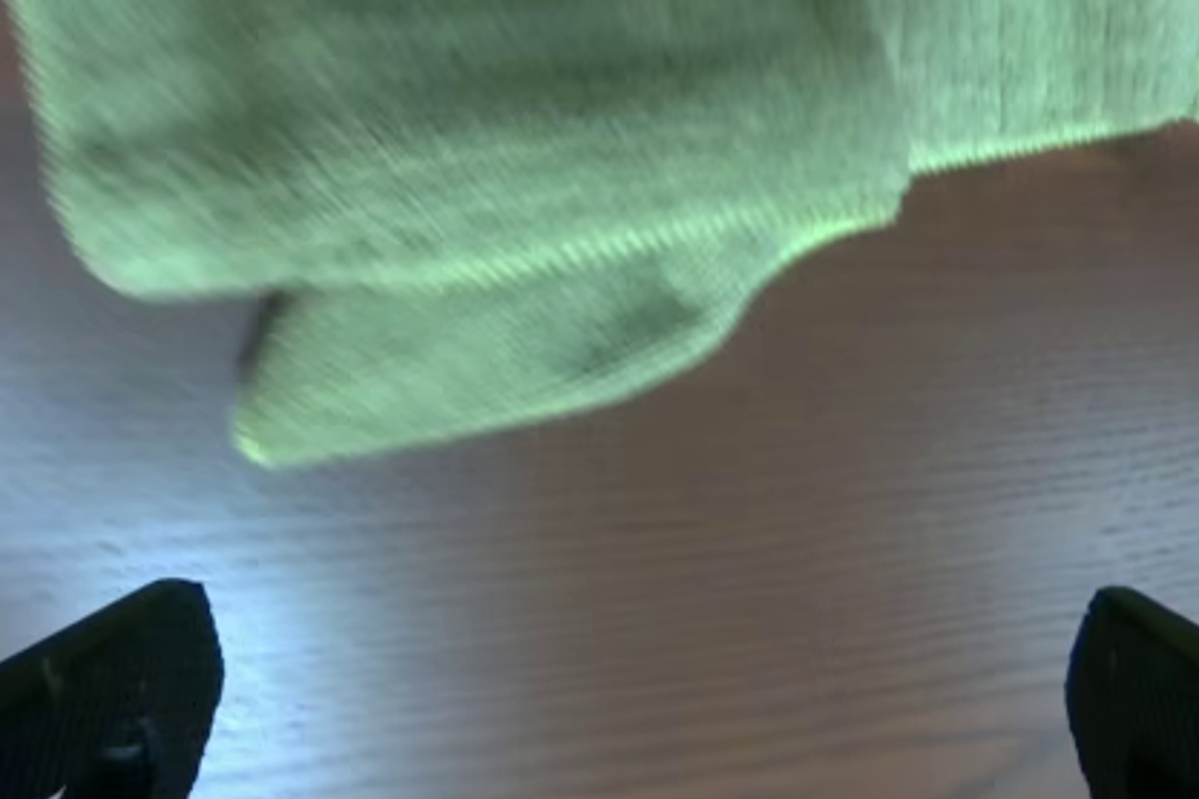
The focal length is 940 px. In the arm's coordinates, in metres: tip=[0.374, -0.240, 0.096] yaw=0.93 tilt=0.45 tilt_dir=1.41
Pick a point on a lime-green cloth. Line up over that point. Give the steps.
Lime-green cloth: at (501, 50)
Spot straight below the gripper: (426, 347)
Error right in the picture ~ 0.013 m
Error up in the picture ~ 0.057 m
Picture right, in the arm's axes = (cos(yaw), sin(yaw)) = (cos(0.93), sin(0.93)) = (0.598, 0.802)
Picture up, in the arm's axes = (-sin(yaw), cos(yaw)) = (-0.802, 0.598)
Move = error right * picture right + error up * picture up = 0.013 * (0.598, 0.802) + 0.057 * (-0.802, 0.598) = (-0.038, 0.045) m
Target = tip + move = (0.374, -0.240) + (-0.038, 0.045) = (0.336, -0.195) m
Length of the move = sqrt((-0.038)**2 + 0.045**2) = 0.059 m
Lined up before moving (within 0.02 m)? 0.059 >= 0.02, so no
